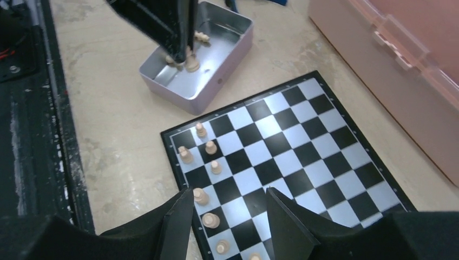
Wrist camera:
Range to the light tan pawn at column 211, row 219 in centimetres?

29.8 cm.

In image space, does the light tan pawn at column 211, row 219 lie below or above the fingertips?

Below.

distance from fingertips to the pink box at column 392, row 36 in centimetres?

30.6 cm.

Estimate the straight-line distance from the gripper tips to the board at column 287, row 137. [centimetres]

22.9 cm.

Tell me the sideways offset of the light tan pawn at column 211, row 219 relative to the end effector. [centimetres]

Left: 2.5 cm.

